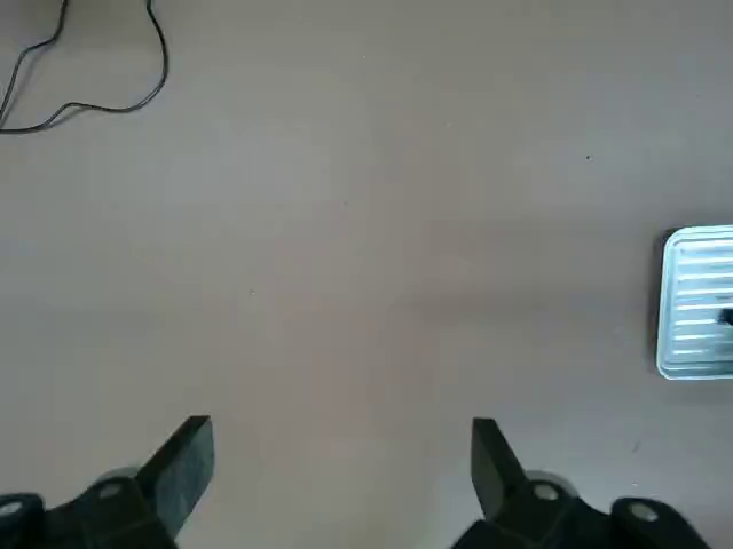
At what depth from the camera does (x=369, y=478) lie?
24.62 inches

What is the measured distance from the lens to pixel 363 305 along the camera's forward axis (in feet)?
1.902

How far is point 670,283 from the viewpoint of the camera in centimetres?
55.6

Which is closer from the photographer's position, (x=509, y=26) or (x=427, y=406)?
(x=509, y=26)

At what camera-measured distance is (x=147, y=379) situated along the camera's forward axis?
0.610m

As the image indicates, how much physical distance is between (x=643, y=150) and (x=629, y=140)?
21mm

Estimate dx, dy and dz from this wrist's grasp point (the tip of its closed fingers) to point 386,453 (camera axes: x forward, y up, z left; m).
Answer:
(0.461, -0.190, -0.033)

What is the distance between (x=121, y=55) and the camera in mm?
534

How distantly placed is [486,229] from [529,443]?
30.1 cm

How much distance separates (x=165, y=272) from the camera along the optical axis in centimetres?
58.1

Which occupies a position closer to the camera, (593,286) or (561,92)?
(561,92)

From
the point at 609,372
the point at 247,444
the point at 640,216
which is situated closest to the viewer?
the point at 640,216

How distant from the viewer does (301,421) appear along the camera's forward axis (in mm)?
613

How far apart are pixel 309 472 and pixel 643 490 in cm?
46.6

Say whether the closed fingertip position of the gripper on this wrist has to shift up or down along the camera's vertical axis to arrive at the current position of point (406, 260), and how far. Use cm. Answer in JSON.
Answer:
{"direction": "up", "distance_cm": 7.7}

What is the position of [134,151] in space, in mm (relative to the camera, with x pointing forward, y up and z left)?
(554, 163, 294)

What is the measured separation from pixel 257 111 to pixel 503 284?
1.230 ft

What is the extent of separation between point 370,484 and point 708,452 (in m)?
0.464

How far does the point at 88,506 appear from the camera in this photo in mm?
92

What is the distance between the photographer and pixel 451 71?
1.719ft

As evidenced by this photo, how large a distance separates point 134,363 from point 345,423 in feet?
0.988

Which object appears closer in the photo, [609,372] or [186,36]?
[186,36]

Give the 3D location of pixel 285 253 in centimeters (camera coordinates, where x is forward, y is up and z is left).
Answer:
(57.1, 3.5, 10.6)

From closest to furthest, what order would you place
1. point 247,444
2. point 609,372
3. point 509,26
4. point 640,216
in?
point 509,26 → point 640,216 → point 609,372 → point 247,444

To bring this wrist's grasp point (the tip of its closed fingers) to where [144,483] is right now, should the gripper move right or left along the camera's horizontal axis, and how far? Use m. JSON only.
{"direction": "left", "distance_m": 0.046}

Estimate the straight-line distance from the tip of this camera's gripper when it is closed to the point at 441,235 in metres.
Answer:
0.430

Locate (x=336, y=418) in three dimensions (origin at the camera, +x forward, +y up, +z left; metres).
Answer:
(0.610, -0.189, 0.044)
